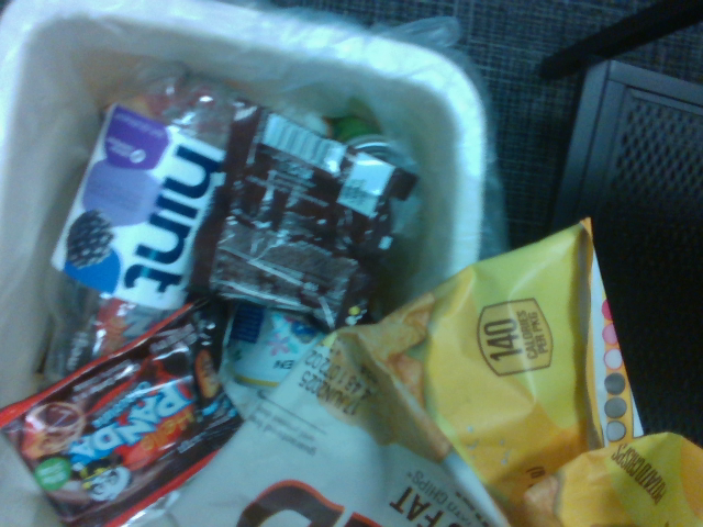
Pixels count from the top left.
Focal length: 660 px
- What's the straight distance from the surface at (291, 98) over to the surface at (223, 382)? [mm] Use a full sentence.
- As the crow flies, the surface at (291, 98) to the surface at (223, 382) is 144 millimetres.
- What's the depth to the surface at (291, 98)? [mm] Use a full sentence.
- The surface at (291, 98) sits 314 millimetres from the camera.
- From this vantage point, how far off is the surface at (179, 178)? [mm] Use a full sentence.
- The surface at (179, 178) is at a depth of 294 millimetres.
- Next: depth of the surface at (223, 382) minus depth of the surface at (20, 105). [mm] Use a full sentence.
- Seen from the camera, the surface at (223, 382) lies further off than the surface at (20, 105) by about 71 millimetres.
